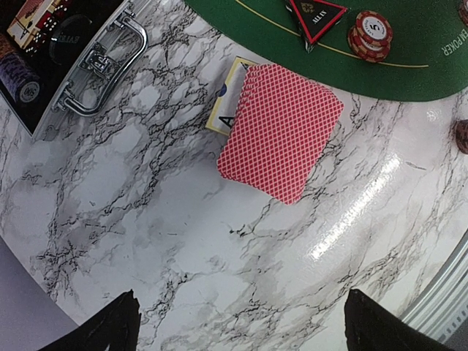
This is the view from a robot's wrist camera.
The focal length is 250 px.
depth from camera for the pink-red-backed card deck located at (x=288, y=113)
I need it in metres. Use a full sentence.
The z-distance from the camera to the pink-red-backed card deck located at (x=288, y=113) is 0.170m.
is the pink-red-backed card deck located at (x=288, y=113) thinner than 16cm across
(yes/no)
yes
